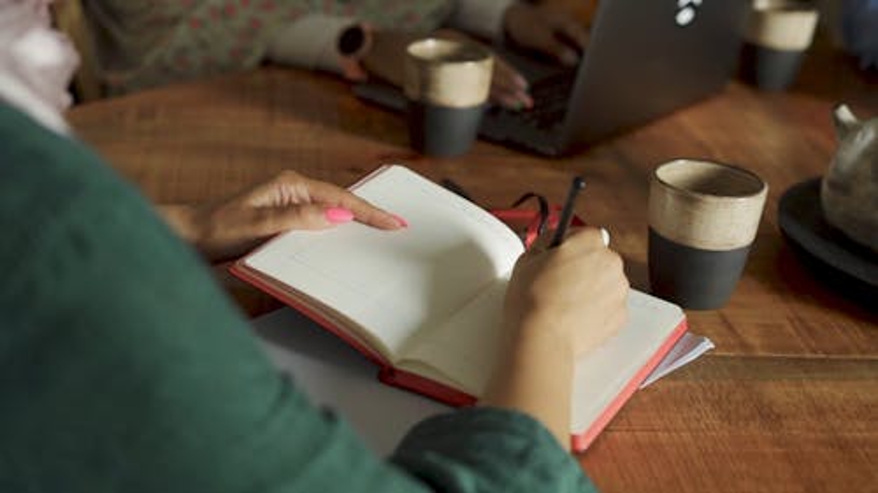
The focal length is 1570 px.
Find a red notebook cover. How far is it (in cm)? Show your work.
Position in the image: (452, 392)
Edges: (230, 269), (627, 399)
Size in pixels = sqrt((627 - 230)**2 + (399 - 269)**2) = 418 px
Physical size ~ 25.6 cm
Depth = focal length * physical size / size in pixels = 1570 * 25.6 / 418 = 96.2 cm
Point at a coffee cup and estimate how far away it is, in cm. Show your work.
Position in the image: (701, 230)
Edges: (685, 307), (715, 164)
Size in pixels = sqrt((715 - 685)**2 + (307 - 164)**2) = 146 px
Physical size ~ 10.1 cm
Depth = focal length * physical size / size in pixels = 1570 * 10.1 / 146 = 108.6 cm
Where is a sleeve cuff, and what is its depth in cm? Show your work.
Position in the image: (489, 453)
Edges: (403, 442), (580, 467)
Size in pixels = sqrt((580 - 403)**2 + (467 - 442)**2) = 179 px
Physical size ~ 9.4 cm
Depth = focal length * physical size / size in pixels = 1570 * 9.4 / 179 = 82.4 cm
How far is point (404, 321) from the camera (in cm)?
98.7
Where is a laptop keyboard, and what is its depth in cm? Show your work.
Position in the image: (543, 102)
Edges: (503, 118), (575, 79)
Size in pixels = sqrt((575 - 503)**2 + (118 - 79)**2) = 82 px
Physical size ~ 7.5 cm
Depth = focal length * physical size / size in pixels = 1570 * 7.5 / 82 = 143.6 cm
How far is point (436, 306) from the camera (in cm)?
100.7
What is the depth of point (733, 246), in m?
1.07
